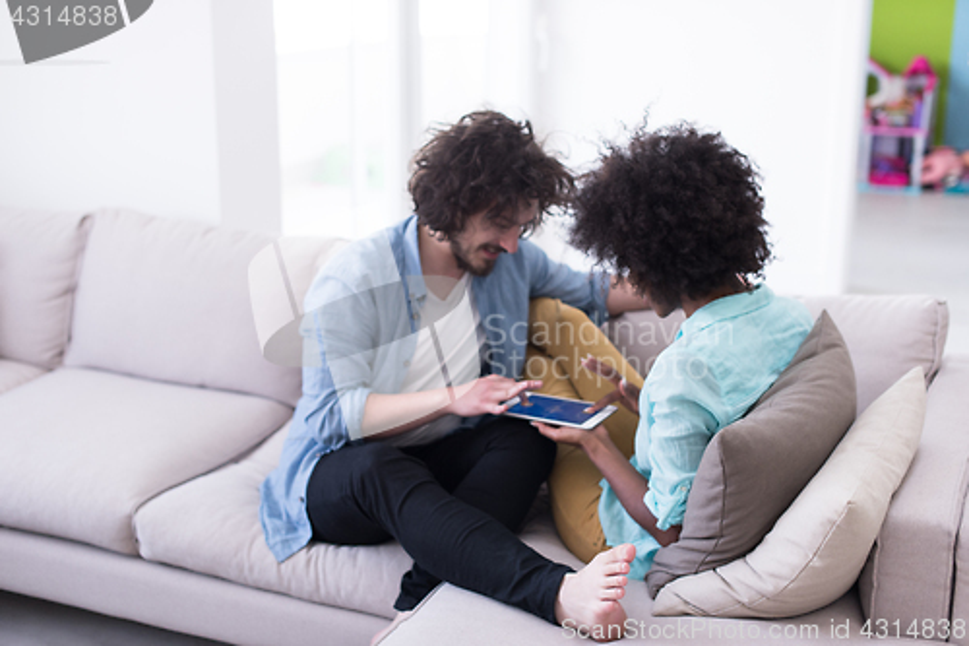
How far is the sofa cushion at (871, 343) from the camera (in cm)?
168.4
